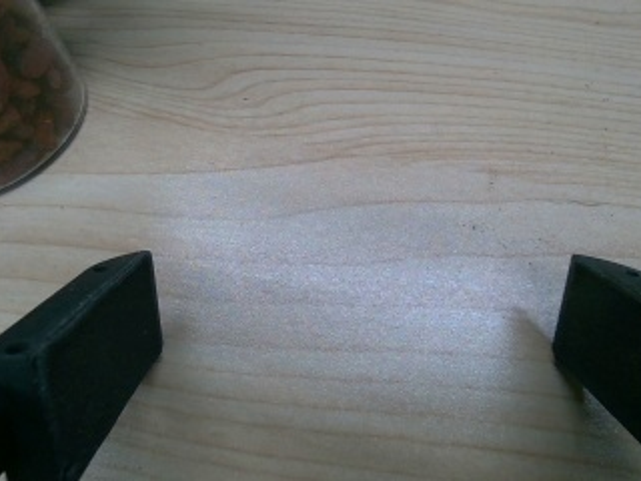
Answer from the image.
* **front-most of the point at (x=171, y=85), the point at (x=537, y=337):** the point at (x=537, y=337)
* **how much farther the point at (x=623, y=249) is than the point at (x=85, y=453):** 0.05 metres
* **the point at (x=229, y=129) camera distance:** 0.13 metres
* **the point at (x=73, y=209) depth (from camera):** 0.11 metres
